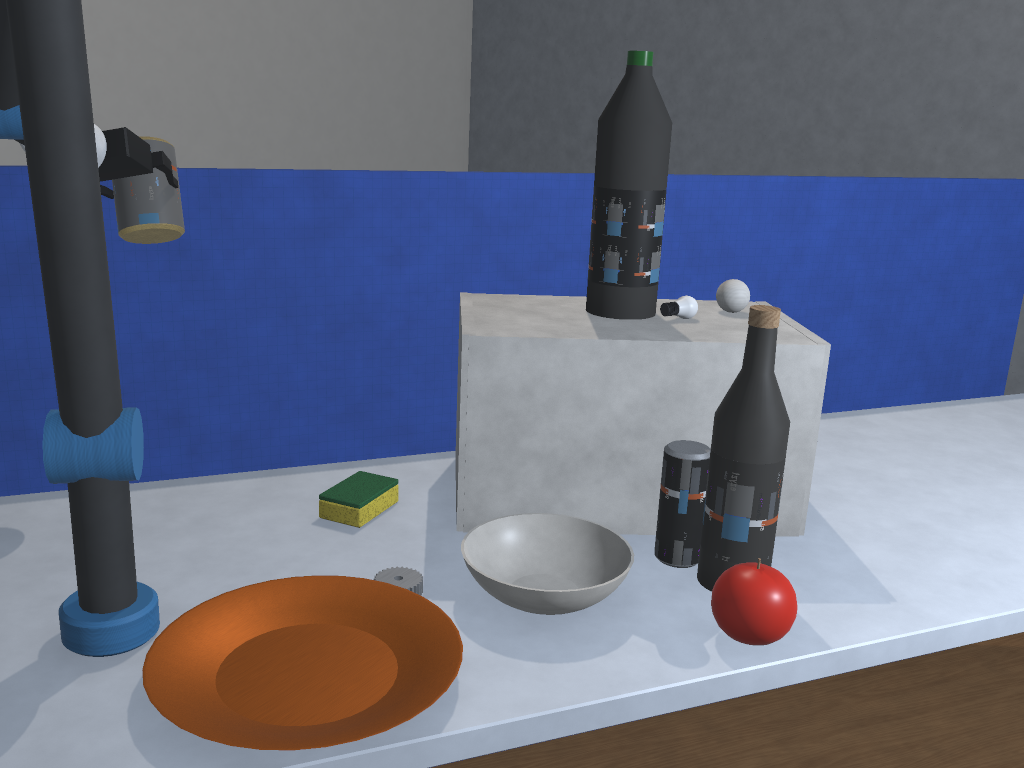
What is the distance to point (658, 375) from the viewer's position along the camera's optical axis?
1.087 metres

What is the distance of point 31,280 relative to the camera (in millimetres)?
1208

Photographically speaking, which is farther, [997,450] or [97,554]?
[997,450]

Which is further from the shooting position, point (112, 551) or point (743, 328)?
point (743, 328)

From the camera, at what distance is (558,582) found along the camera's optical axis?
101.3 cm

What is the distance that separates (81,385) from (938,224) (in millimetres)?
1505

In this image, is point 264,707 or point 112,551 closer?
point 264,707

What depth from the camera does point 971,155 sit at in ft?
11.294

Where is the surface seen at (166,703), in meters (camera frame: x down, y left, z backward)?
(0.252, 0.272, -0.759)

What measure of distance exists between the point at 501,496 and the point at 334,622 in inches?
10.72

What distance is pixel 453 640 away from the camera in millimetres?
861

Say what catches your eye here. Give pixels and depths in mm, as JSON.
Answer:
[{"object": "bowl", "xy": [547, 561], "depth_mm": 1045}]

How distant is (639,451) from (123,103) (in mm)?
3277

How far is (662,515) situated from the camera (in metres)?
1.059

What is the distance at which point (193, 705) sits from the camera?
0.773 meters

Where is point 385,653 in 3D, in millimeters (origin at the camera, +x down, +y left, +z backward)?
(244, 114, -871)

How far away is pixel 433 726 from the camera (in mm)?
780

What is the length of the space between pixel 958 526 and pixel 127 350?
1093 mm
